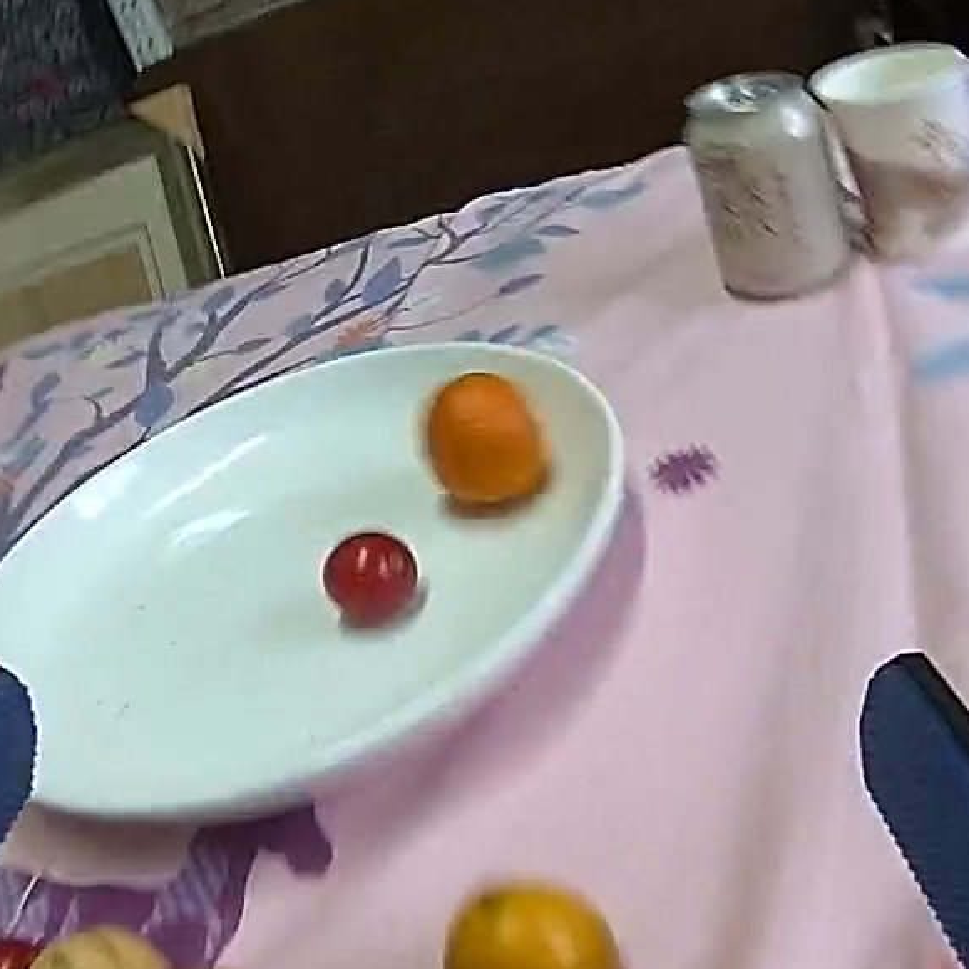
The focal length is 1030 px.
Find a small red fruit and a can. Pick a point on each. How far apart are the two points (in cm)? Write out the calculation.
Small red fruit: at (375, 568), depth ≈ 32.7 cm
Can: at (757, 129), depth ≈ 42.1 cm
Gap across the image ≈ 22.8 cm
Depth gap = 42.1 − 32.7 = 9.4 cm
Total distance = √(gap across the image² + depth gap²) = √(22.8² + 9.4²) = 24.7 cm
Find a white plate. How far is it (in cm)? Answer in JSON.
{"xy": [189, 666], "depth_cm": 34.8}
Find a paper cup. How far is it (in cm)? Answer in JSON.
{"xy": [896, 107], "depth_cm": 40.1}
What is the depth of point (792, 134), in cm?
41.9
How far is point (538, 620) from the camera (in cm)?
26.8
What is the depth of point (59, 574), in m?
0.406
